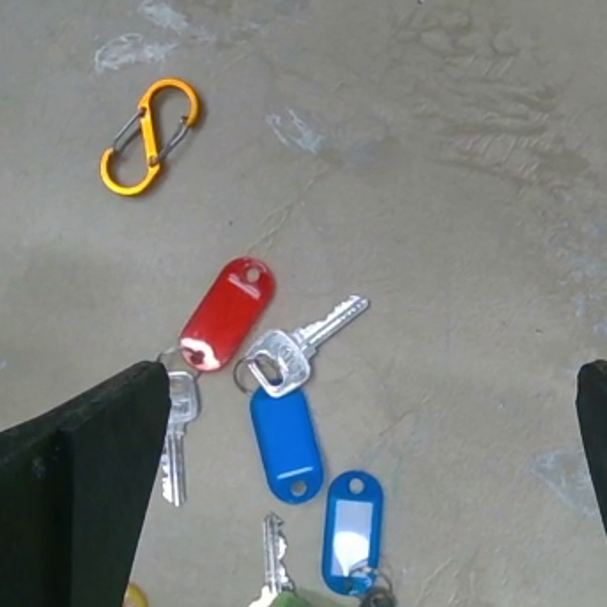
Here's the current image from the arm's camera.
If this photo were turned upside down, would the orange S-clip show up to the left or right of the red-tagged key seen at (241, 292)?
right
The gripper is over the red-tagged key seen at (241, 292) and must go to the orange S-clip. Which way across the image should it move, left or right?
left
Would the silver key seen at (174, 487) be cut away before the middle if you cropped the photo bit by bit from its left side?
yes
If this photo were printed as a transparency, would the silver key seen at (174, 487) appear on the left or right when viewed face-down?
right
